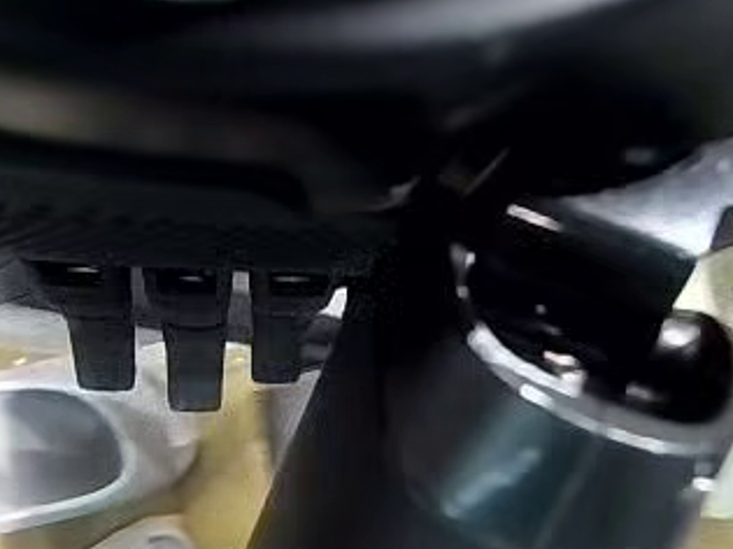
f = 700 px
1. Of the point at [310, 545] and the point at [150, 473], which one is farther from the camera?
the point at [150, 473]
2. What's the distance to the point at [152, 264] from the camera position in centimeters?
8.4 cm
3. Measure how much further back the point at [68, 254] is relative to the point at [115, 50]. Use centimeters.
3.5 cm
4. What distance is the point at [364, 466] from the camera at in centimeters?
6.1 cm
